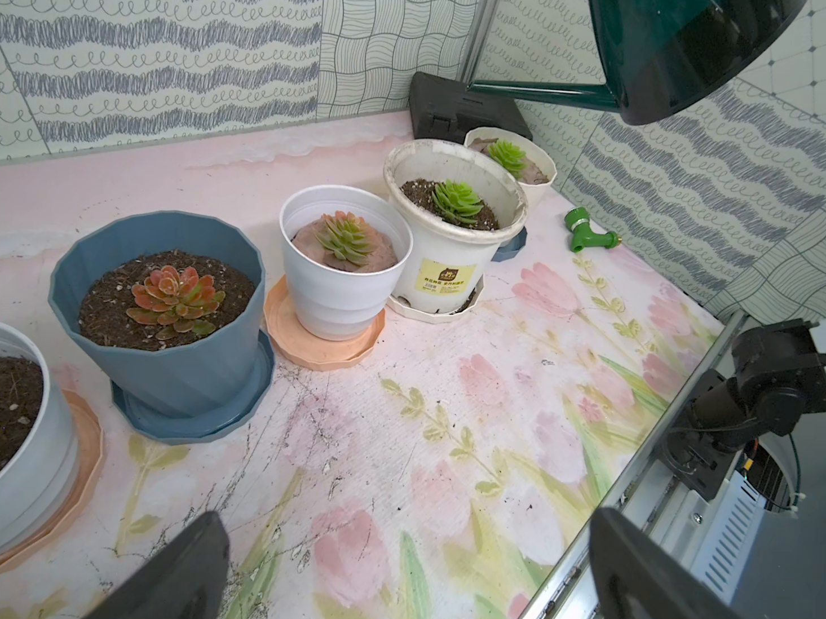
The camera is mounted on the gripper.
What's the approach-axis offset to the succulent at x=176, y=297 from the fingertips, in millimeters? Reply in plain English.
The gripper's remaining advance to be level with the succulent at x=176, y=297 is 205mm.
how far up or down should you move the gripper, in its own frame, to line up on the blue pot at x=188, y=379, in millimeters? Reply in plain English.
The gripper's vertical error to the blue pot at x=188, y=379, expressed in its own frame, is 76mm down.
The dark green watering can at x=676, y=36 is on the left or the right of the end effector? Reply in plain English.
The dark green watering can at x=676, y=36 is positioned to the gripper's right.
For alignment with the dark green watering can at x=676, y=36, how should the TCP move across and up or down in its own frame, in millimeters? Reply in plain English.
The in-plane displacement from the gripper axis to the dark green watering can at x=676, y=36 amounts to 243mm to the right and 144mm up.
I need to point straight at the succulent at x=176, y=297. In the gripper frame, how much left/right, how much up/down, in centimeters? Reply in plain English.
The alignment correction needed for the succulent at x=176, y=297 in the tool frame is 17.8cm to the left and 3.2cm down.
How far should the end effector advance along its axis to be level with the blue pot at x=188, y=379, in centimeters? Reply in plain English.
The fingertips would come level with the blue pot at x=188, y=379 after a forward move of 16.5cm.
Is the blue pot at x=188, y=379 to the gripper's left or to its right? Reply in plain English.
Compared with the jaws, the blue pot at x=188, y=379 is off to the left.
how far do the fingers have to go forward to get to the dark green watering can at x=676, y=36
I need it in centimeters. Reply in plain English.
Moving straight along its axis, the tool tip reaches the level of the dark green watering can at x=676, y=36 after 34.9cm.
